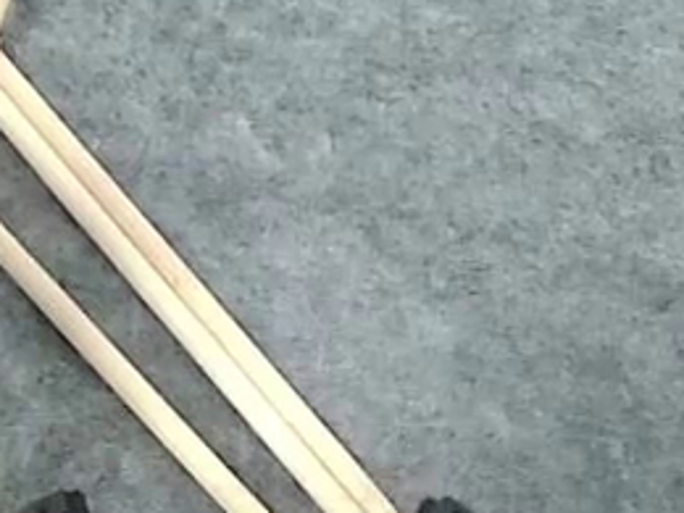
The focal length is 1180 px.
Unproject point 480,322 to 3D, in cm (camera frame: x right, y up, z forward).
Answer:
(2.8, -1.4, 25.3)

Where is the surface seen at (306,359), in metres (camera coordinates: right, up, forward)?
(-0.007, -0.021, 0.238)

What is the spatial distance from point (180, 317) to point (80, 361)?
21 mm

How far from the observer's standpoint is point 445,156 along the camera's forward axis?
273mm

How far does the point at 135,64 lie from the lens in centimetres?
26.7

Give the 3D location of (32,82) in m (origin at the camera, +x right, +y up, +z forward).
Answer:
(-0.068, 0.038, 0.258)

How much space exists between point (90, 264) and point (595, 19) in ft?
0.47

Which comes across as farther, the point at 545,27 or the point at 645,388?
the point at 545,27

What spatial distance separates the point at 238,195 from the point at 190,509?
0.07 m

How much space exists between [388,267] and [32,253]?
0.245ft

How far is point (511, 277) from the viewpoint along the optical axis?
260mm

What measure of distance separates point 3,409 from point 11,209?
0.04 metres

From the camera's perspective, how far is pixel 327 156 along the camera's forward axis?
0.27m

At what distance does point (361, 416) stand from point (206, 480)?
36 millimetres

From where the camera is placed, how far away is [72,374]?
0.728 feet

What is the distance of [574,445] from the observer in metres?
0.24

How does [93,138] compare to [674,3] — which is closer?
[93,138]

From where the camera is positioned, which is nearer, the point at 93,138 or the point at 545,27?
the point at 93,138

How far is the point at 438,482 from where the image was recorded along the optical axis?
231 mm

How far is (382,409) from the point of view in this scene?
9.31 inches

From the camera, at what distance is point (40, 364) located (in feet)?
0.73
